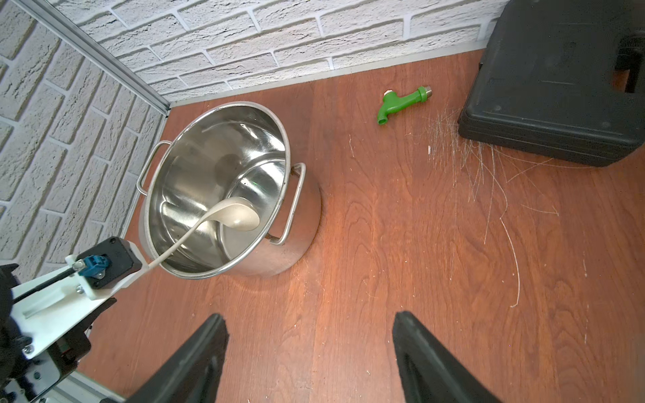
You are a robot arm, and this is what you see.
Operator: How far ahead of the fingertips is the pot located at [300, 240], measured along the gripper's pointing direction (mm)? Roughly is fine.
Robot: 250 mm.
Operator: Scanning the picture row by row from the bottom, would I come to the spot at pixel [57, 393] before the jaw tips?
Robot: Yes.
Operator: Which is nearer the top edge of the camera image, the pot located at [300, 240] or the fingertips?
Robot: The pot located at [300, 240].
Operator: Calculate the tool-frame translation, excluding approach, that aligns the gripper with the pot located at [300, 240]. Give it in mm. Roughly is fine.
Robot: Left by 23 mm, down by 143 mm.
